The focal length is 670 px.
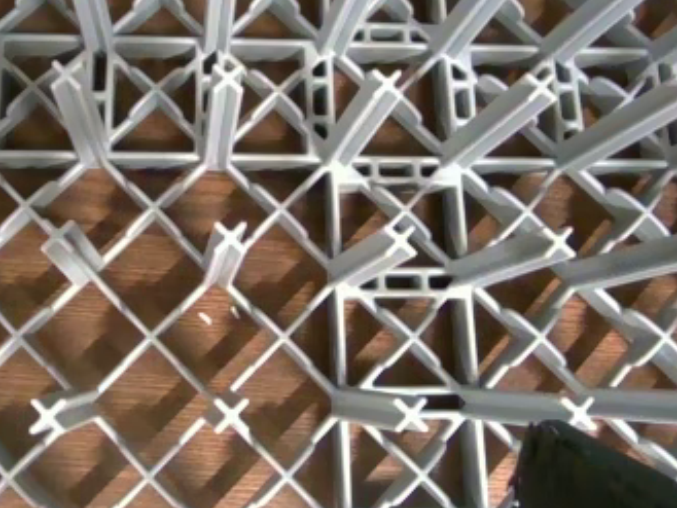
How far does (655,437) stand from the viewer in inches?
12.72

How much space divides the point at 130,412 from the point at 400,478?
116 mm

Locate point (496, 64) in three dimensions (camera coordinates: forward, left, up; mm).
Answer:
(340, -75, 93)

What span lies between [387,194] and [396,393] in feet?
0.283

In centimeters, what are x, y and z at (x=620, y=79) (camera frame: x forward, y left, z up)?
(35.3, -13.5, 8.6)

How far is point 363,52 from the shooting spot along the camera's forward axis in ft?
1.052

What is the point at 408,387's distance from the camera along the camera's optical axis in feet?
0.980

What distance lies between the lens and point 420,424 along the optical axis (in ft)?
0.947

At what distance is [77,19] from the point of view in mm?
266

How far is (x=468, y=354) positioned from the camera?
1.012 feet

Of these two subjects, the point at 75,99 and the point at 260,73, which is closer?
the point at 75,99

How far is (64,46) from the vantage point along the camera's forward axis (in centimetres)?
28.5

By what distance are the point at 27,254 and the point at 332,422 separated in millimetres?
149

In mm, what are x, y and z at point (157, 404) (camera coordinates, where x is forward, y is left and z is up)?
(278, 77, -64)

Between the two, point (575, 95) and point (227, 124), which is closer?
point (227, 124)

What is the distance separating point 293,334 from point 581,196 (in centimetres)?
15.1

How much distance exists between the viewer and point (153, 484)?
270mm

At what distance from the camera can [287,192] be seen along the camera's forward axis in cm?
30.5

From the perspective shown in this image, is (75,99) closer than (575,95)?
Yes

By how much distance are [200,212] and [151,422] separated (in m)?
0.094

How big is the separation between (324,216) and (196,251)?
0.060m
